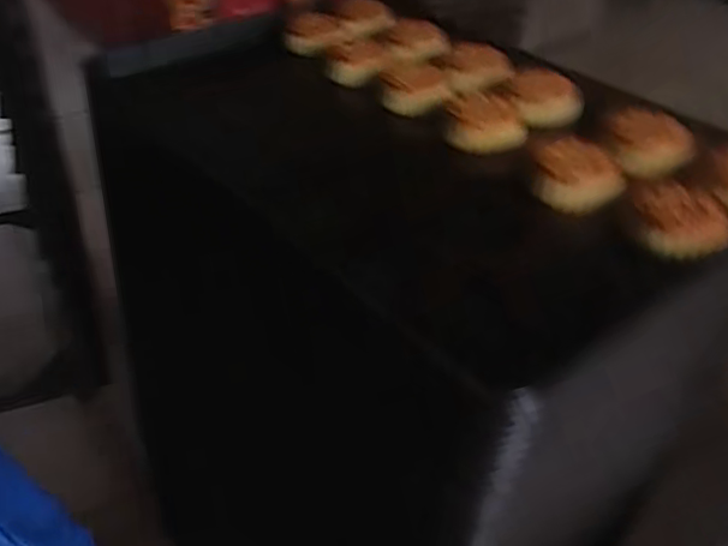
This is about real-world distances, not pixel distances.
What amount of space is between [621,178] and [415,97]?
0.223m

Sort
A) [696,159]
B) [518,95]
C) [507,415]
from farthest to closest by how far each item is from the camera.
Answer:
[518,95] > [696,159] > [507,415]

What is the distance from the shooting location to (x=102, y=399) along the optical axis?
1653 millimetres

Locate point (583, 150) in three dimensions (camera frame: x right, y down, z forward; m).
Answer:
(0.183, -0.103, 0.591)

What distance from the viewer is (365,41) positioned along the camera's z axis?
788mm

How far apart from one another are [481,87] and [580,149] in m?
0.166

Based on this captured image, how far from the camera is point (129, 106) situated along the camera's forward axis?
78.6 centimetres

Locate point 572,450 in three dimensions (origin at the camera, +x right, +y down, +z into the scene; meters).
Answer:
(0.238, 0.203, 0.812)

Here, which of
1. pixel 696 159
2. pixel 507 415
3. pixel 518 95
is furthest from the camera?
pixel 518 95

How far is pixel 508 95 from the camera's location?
2.283 feet

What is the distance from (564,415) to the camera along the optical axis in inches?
30.89

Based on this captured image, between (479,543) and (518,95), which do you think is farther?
(479,543)

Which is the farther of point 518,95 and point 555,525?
point 555,525

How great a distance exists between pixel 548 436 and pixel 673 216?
14.29 inches

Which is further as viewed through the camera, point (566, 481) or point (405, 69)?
point (566, 481)

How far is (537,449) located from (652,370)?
157 millimetres

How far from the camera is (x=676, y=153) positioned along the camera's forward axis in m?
0.608

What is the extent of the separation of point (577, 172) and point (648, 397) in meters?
0.333

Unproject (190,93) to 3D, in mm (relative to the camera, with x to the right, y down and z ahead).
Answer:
(-203, -211, 796)

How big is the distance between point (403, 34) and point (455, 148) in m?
0.229

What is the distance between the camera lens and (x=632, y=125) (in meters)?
0.621

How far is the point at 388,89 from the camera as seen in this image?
27.72 inches

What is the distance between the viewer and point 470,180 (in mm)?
705
